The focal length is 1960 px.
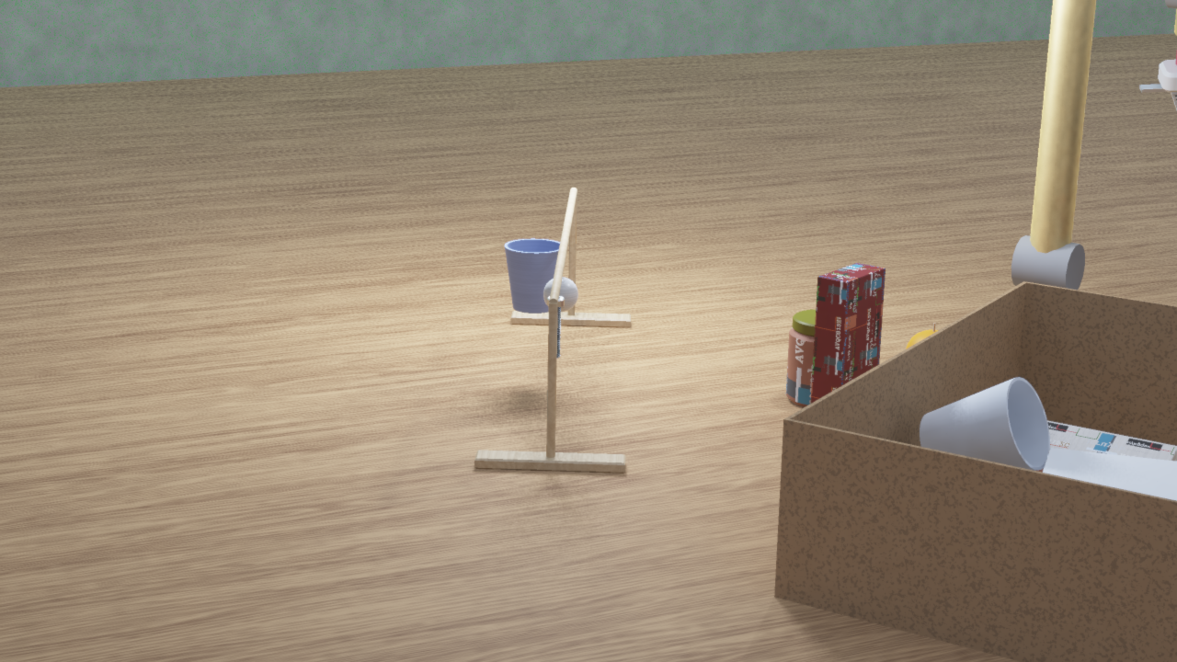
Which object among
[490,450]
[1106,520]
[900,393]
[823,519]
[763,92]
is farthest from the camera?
[763,92]

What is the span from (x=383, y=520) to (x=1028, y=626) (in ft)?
2.110

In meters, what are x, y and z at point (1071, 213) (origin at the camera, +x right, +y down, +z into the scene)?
(0.599, -0.145, 2.432)

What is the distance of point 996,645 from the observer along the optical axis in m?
1.671

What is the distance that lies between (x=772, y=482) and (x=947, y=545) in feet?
1.340

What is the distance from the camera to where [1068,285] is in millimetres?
2437

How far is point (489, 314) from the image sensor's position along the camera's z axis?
2.667 metres

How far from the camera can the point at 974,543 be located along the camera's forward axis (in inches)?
65.36

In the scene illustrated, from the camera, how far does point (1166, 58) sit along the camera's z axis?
523.8cm

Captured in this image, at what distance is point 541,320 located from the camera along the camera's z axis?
103.09 inches

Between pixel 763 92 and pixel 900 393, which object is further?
pixel 763 92

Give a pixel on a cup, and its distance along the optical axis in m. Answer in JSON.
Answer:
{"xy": [531, 272], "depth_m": 2.300}

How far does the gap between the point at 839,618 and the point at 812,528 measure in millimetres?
83

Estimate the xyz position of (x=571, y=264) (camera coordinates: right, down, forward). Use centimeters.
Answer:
(-2.3, -8.9, 260.7)

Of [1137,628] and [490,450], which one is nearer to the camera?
[1137,628]

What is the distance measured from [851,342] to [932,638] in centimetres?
52.8

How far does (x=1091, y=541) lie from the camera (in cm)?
160.2

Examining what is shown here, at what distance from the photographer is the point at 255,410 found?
2.256 metres
